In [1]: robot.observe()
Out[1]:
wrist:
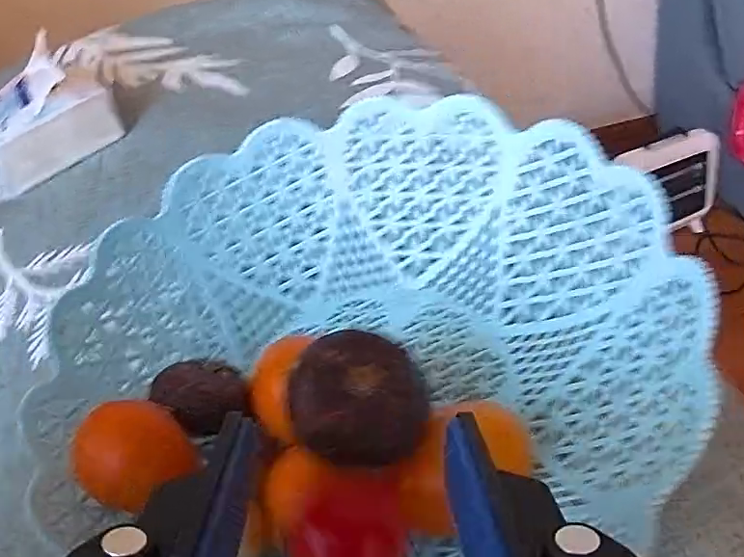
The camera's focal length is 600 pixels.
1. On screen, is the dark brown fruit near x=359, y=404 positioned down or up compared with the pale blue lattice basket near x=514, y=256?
down
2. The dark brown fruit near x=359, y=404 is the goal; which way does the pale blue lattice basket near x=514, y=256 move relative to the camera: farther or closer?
closer
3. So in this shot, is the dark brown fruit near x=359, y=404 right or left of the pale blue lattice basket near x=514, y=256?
left
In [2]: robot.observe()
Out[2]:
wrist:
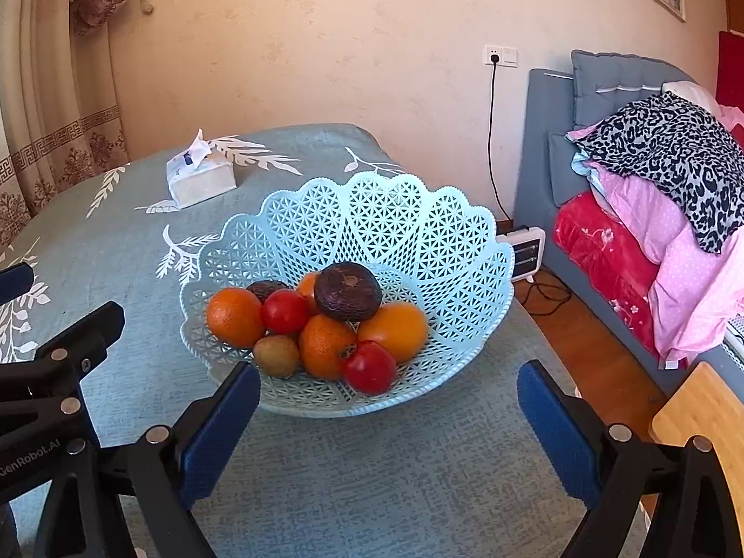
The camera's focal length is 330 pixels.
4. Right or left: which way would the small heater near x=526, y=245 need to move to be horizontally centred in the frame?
left
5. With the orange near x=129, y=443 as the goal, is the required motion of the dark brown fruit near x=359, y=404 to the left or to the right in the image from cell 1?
left
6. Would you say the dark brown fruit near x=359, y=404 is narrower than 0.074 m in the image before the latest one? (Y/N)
Y
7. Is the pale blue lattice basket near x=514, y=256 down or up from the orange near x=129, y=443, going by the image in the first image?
up
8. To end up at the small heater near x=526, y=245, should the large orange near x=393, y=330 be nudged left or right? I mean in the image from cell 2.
right
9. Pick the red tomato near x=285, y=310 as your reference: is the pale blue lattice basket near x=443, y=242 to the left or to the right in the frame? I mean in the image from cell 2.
right
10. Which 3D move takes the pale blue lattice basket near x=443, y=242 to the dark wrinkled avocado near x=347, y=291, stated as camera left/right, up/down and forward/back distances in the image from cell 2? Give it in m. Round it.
left 0.07 m / down 0.03 m / back 0.07 m
